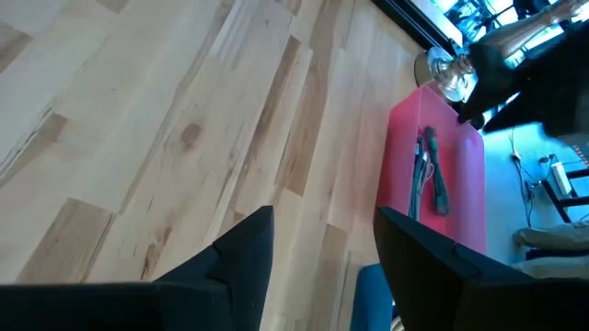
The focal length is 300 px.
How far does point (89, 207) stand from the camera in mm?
255

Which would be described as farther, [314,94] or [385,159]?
[385,159]

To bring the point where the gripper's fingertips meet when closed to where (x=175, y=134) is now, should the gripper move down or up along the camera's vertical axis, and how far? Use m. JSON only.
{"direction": "up", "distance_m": 0.051}

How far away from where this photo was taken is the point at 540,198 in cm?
288.5

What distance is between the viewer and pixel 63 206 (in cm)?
24.6

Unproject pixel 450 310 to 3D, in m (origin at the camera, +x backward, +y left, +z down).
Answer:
(-0.062, -0.031, 0.030)

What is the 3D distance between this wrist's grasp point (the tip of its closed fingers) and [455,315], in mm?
54

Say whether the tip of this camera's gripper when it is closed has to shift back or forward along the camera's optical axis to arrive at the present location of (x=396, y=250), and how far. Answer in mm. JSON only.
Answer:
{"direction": "back", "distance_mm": 23}

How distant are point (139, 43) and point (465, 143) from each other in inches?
22.28

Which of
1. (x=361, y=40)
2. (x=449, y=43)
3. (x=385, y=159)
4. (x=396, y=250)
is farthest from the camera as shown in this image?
(x=449, y=43)

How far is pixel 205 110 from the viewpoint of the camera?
1.111 ft

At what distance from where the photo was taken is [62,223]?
0.794ft

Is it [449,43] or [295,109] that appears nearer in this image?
[295,109]

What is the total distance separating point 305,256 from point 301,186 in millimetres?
86

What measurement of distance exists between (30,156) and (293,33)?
0.353 metres

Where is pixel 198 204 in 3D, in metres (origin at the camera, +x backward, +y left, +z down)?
(-0.307, 0.106, 0.040)

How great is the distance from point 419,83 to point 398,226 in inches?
23.54

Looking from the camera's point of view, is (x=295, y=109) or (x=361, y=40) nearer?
(x=295, y=109)

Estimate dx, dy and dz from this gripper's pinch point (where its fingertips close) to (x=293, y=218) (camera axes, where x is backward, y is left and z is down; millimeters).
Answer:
(-255, 20, 46)

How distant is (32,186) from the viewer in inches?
9.37

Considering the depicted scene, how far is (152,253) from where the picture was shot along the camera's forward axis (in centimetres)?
27.2

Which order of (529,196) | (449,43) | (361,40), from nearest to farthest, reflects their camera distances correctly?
(361,40) → (449,43) → (529,196)

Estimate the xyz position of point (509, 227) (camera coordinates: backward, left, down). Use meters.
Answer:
(-2.435, -1.719, 0.512)

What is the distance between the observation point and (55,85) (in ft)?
0.868

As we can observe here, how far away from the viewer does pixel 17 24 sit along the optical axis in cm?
26.1

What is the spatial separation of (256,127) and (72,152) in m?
0.187

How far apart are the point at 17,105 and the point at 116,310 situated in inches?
12.14
